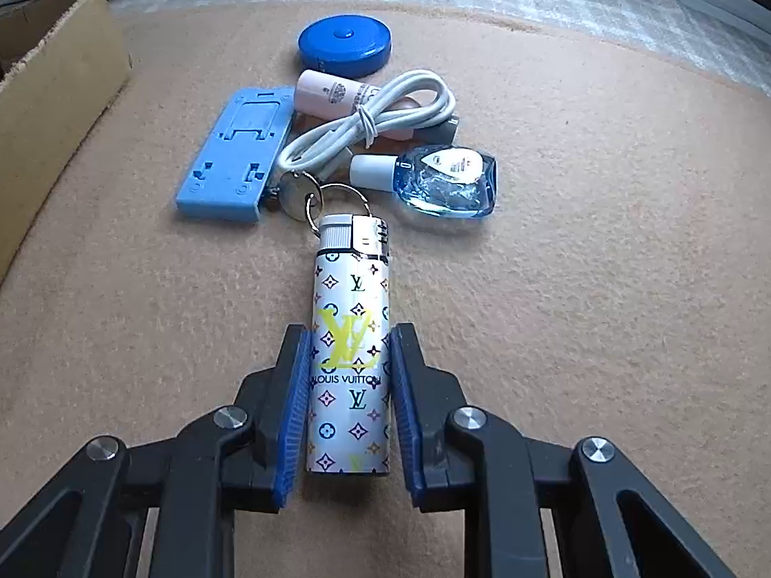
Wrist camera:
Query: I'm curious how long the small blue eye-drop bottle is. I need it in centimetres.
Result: That's around 5.5cm.
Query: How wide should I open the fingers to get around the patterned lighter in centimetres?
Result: 2.1cm
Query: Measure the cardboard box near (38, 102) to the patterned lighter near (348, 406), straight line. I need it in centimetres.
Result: That's roughly 18.4cm.
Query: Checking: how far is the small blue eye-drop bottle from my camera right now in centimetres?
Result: The small blue eye-drop bottle sits about 14.7cm away.
